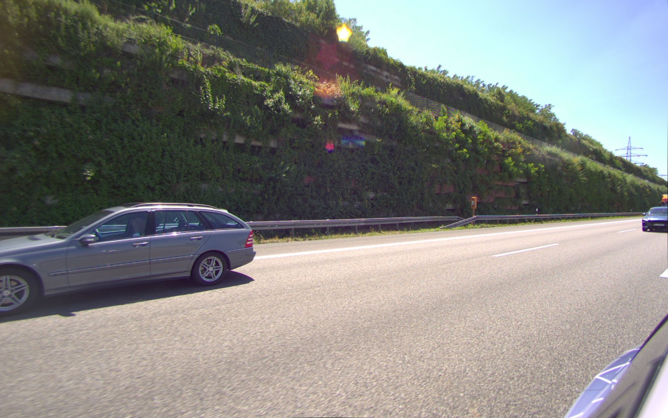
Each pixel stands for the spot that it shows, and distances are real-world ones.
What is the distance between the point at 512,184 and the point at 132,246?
38430mm

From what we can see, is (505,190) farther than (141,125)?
Yes

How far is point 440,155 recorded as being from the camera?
92.3ft

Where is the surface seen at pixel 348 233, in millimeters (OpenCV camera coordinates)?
(935, 1339, 16640)

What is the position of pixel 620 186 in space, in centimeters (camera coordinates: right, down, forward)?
(5765, -360, 6846)

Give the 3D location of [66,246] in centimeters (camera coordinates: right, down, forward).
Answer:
(-376, 57, 495)

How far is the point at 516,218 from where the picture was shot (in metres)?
33.2

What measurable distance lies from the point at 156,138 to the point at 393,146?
1541 centimetres

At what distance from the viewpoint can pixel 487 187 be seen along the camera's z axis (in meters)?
31.7

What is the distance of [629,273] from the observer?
7739 mm

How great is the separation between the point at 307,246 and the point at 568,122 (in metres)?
77.5

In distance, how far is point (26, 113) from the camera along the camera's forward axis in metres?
11.4

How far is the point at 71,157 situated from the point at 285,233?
8741 millimetres

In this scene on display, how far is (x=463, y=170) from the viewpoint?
29.3m

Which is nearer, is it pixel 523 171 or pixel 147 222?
pixel 147 222

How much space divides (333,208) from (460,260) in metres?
10.7

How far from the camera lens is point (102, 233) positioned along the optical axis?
5525mm

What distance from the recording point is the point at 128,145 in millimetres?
13145

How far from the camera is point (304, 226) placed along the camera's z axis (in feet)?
48.4

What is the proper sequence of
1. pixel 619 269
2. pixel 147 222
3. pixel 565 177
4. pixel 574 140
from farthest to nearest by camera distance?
pixel 574 140 → pixel 565 177 → pixel 619 269 → pixel 147 222

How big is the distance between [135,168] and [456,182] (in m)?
24.1

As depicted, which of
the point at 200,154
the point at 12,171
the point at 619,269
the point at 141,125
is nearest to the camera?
the point at 619,269
